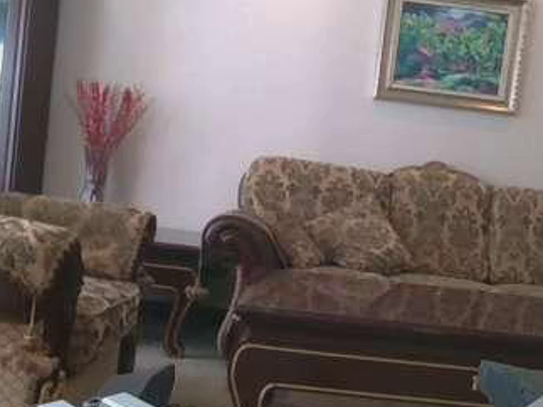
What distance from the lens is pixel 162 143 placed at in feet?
11.911

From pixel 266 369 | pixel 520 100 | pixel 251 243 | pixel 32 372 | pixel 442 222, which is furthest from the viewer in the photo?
pixel 520 100

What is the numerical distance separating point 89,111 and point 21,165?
1.417ft

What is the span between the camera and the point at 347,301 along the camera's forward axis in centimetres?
179.6

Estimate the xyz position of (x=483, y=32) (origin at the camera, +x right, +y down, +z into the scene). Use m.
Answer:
(1.150, -0.925, 3.573)

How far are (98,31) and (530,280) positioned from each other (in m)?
2.604

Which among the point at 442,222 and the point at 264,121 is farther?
the point at 264,121

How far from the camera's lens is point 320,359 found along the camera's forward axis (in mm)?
1601

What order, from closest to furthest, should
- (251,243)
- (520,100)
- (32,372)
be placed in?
(32,372) < (251,243) < (520,100)

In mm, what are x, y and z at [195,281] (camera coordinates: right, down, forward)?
(-321, 334, 2822)

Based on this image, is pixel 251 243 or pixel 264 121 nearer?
pixel 251 243

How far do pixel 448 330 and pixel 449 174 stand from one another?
1.954m

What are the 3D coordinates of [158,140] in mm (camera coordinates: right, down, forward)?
(-610, -340, 3630)

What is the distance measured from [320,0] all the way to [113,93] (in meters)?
1.222

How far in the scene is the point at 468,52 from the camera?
3.580 meters

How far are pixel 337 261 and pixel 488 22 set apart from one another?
1.616 metres

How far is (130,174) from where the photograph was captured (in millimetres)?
3636

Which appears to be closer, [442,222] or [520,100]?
[442,222]

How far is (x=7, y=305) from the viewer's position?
129.2 centimetres

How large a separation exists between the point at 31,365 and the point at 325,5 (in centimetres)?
281.2

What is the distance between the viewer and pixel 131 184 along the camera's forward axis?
11.930 ft

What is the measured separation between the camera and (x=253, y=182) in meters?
3.324

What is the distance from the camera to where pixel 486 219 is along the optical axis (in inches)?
131.04
